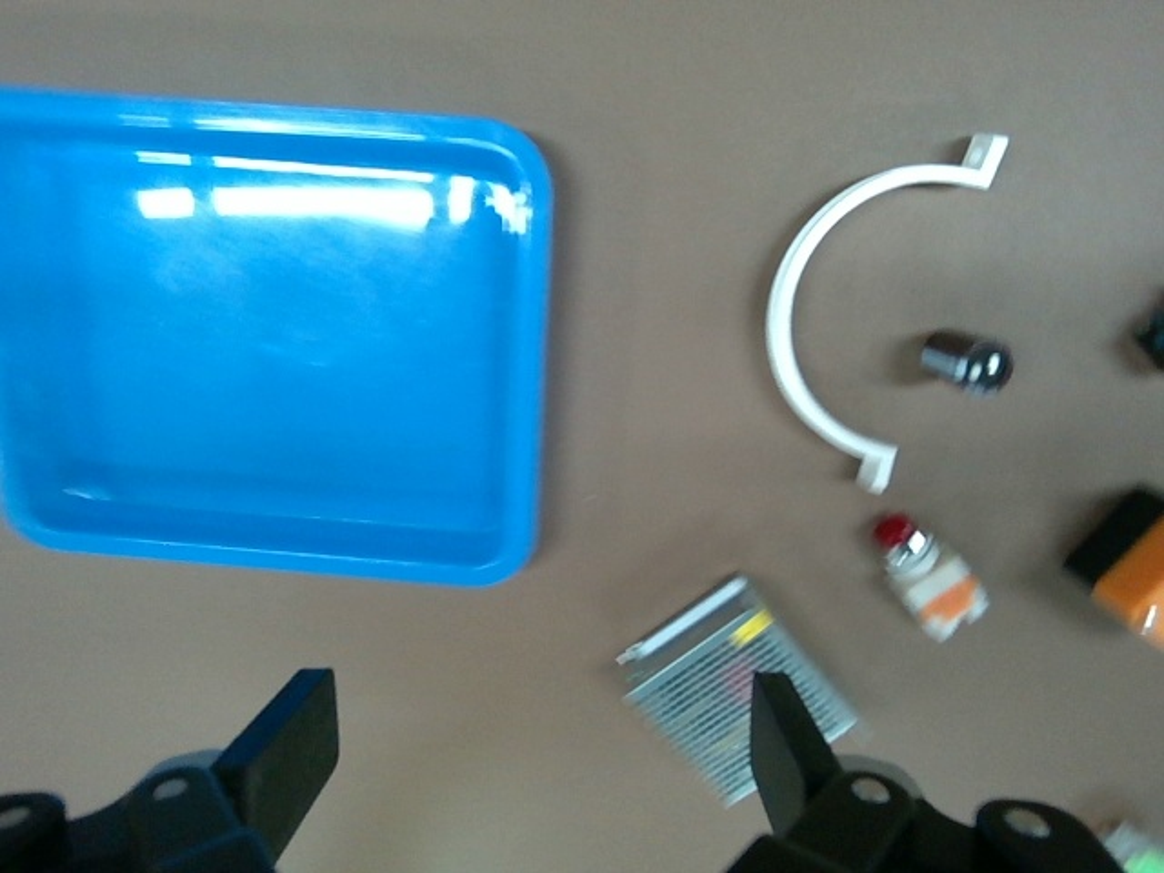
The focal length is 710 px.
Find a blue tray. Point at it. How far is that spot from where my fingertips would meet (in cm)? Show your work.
Where the fingertips would meet: at (543, 710), depth ≈ 16.4 cm
Blue tray: at (273, 310), depth ≈ 41.6 cm
Ahead = object depth - fingertip depth = 41.6 - 16.4 = 25.2 cm
Right of the fingertips ≈ -17.6 cm
Down from the fingertips ≈ -14.2 cm
Total distance = √(ahead² + right² + down²) = √(25.2² + (-17.6)² + (-14.2)²) = 33.9 cm
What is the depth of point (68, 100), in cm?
35.9
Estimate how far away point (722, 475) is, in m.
0.44
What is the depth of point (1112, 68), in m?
0.36
